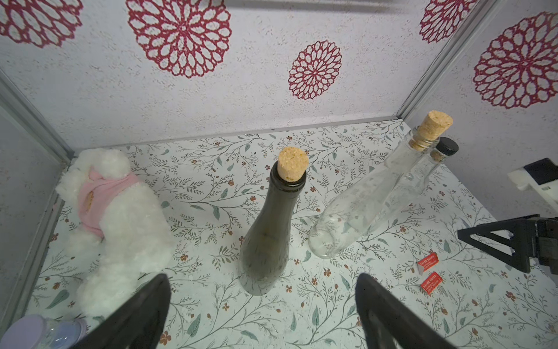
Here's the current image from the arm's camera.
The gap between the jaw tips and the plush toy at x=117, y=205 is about thirty-seven centimetres.
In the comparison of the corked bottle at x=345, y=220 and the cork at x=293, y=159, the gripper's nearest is the cork.
